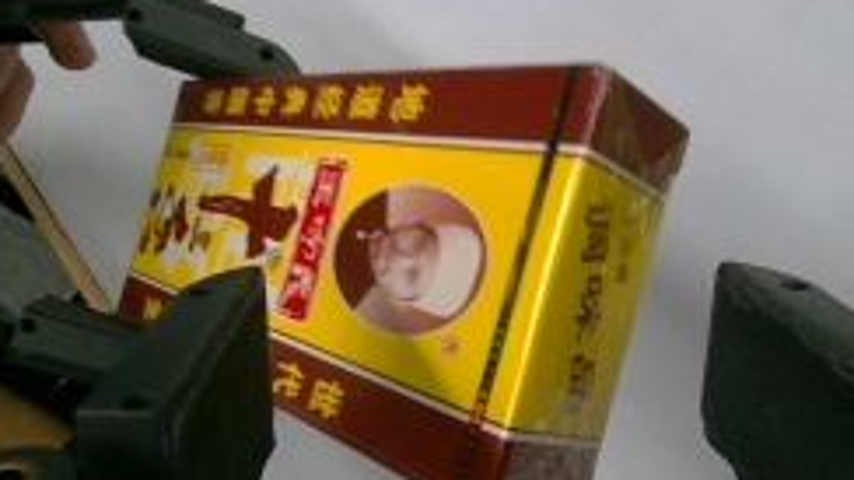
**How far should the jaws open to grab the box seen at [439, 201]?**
Around 5.8 centimetres

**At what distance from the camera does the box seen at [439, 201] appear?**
Around 11.0 centimetres

